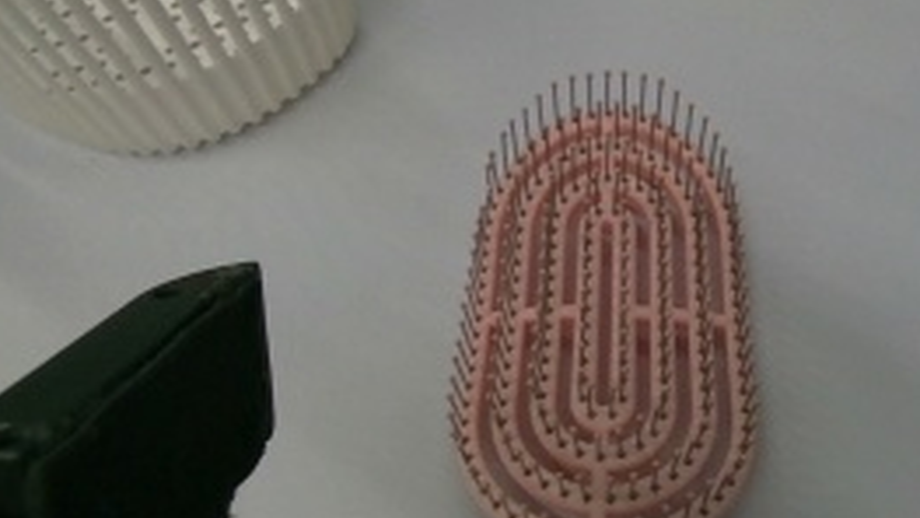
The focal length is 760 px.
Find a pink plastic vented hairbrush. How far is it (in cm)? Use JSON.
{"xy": [603, 397], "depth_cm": 18.2}
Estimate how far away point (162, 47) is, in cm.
20.9
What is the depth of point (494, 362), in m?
0.19
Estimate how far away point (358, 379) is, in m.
0.20
